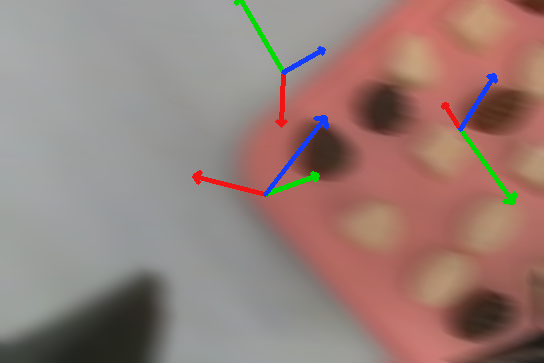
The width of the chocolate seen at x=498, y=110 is 3.4 centimeters.
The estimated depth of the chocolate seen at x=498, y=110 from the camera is 37.4 centimeters.
